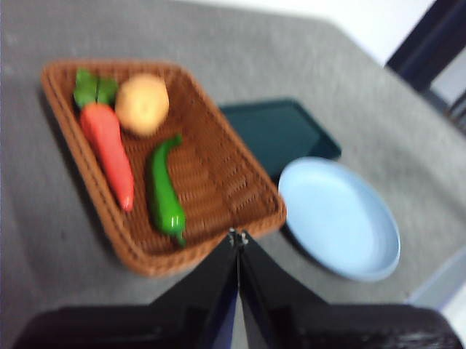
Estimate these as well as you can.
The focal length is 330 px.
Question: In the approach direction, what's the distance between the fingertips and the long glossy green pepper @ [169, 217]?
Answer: 7.2 in.

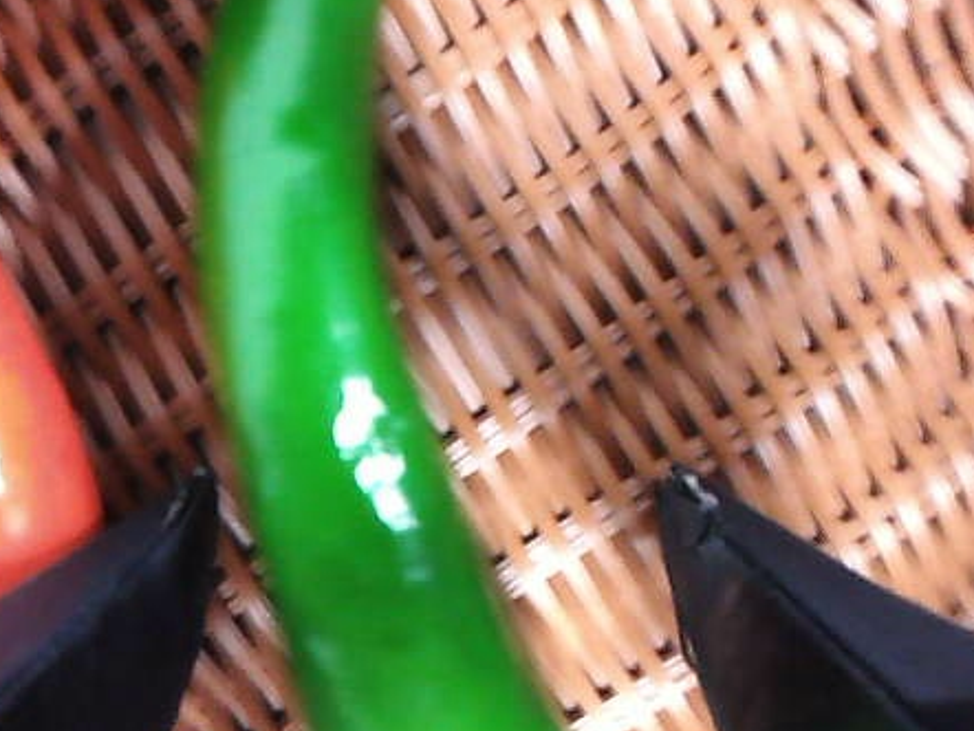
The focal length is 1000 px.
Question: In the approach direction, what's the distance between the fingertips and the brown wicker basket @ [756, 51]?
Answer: 1.0 in.

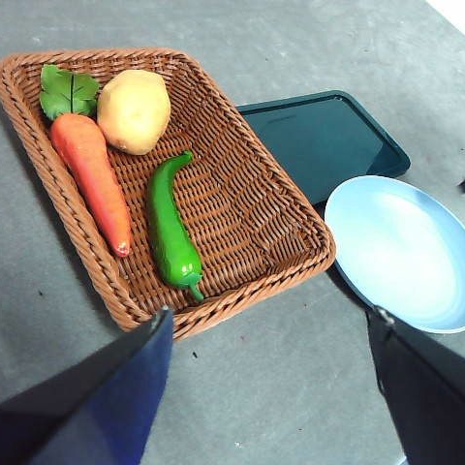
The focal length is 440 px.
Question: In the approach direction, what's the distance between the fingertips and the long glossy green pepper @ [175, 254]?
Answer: 7.6 in.

